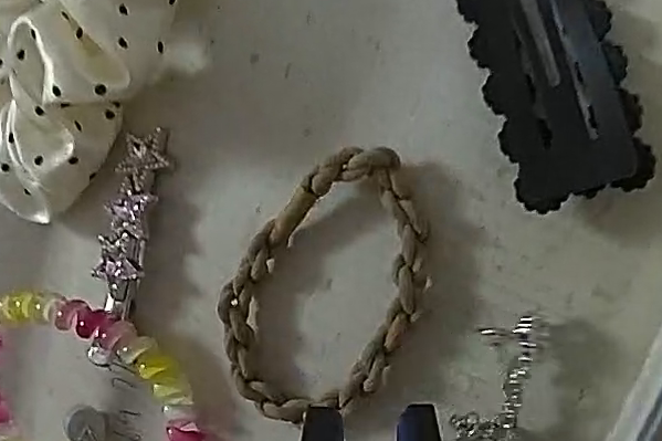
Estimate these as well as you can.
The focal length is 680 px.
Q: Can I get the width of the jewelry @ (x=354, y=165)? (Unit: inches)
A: 1.6 inches.
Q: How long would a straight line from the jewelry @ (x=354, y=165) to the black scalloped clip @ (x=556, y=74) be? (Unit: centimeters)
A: 4.6 centimeters.
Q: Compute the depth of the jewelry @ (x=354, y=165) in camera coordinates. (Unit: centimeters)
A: 14.3 centimeters.
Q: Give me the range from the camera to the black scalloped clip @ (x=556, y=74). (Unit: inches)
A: 4.9 inches.
